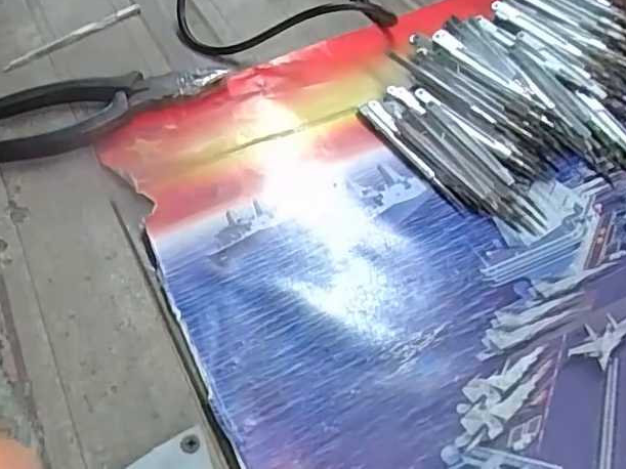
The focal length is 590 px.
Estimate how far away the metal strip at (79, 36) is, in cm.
42.7
